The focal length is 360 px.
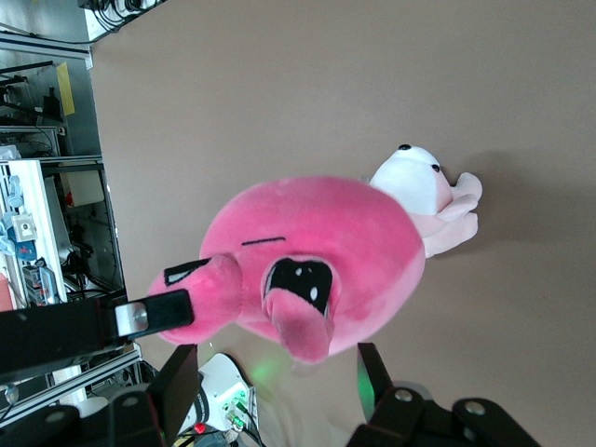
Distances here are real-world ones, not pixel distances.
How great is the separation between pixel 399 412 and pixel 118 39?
51.66 inches

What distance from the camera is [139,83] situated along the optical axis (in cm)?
106.5

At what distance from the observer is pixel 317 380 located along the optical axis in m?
0.799

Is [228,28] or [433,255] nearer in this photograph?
[433,255]

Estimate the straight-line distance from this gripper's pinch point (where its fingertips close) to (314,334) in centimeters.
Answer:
2.0

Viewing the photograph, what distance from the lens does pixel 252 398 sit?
97.4cm

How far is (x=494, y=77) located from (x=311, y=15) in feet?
1.092

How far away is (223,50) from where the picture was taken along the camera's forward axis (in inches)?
31.03

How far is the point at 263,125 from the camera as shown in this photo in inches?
29.66

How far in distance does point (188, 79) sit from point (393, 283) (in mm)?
862

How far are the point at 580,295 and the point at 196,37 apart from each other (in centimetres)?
89.4

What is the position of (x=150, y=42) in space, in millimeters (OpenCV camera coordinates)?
(-411, -501, 980)

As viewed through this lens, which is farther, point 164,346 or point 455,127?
point 164,346

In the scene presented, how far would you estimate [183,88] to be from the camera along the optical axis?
0.918 metres

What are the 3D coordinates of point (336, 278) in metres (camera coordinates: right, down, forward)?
(0.017, 0.026, 0.173)

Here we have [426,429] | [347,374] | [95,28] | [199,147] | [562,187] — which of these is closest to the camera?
[426,429]

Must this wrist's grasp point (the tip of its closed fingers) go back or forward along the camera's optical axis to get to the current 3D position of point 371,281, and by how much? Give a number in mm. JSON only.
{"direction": "forward", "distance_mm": 22}

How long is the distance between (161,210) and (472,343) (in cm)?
92.8

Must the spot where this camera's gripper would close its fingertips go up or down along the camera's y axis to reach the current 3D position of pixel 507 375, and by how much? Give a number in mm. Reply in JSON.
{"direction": "down", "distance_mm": 162}

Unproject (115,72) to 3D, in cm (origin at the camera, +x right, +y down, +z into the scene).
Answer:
(-59.8, -49.4, 115.3)

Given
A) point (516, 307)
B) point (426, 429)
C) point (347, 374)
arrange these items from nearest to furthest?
point (426, 429)
point (516, 307)
point (347, 374)

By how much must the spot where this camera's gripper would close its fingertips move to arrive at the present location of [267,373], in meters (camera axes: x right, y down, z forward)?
(-0.072, 0.321, 0.754)

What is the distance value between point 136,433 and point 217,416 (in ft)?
3.176

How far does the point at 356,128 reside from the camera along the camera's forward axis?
610 mm

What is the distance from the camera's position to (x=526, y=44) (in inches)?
17.01

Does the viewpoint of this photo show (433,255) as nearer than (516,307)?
No

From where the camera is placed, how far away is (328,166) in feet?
2.176
